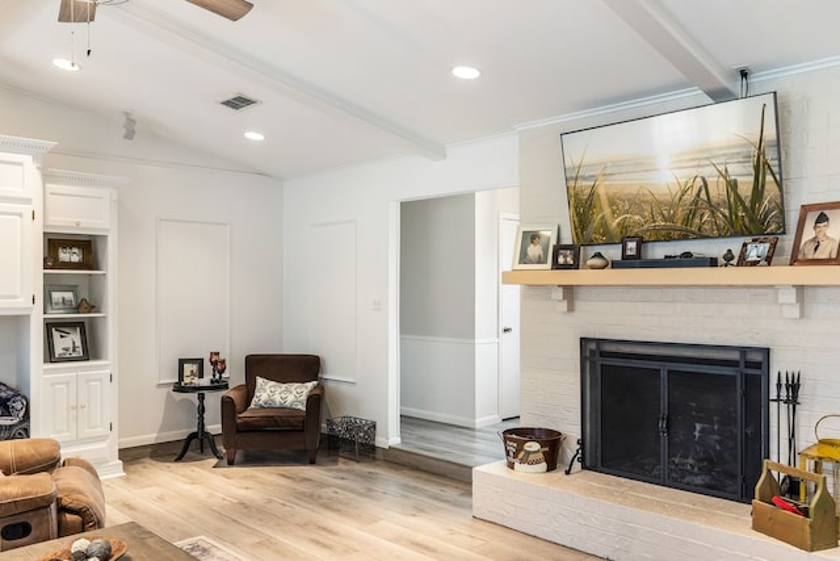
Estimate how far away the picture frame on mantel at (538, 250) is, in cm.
440.2
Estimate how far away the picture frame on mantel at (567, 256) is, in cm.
421.9
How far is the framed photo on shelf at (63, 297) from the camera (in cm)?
530.5
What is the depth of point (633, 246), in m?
3.918
